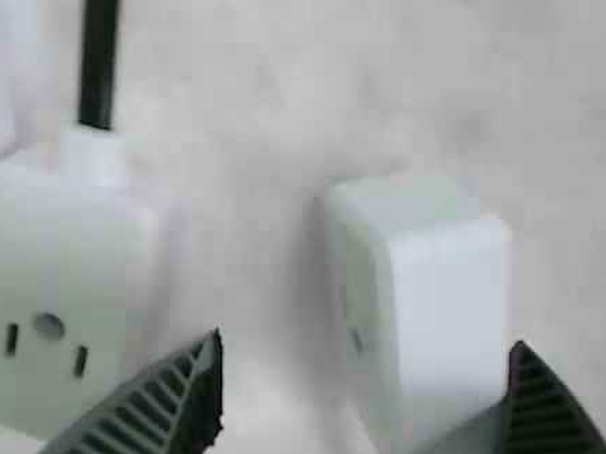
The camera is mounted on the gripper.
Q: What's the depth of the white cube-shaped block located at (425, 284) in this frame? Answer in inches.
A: I'd estimate 4 in.
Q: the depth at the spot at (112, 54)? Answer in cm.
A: I'd say 9 cm.
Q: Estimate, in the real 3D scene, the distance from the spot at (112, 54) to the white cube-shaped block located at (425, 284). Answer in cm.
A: Somewhere around 6 cm.
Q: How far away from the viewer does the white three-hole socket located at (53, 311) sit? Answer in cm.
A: Estimated at 10 cm.
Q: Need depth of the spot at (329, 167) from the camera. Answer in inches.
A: Estimated at 4 in.
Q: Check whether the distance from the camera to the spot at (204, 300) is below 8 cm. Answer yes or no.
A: No.
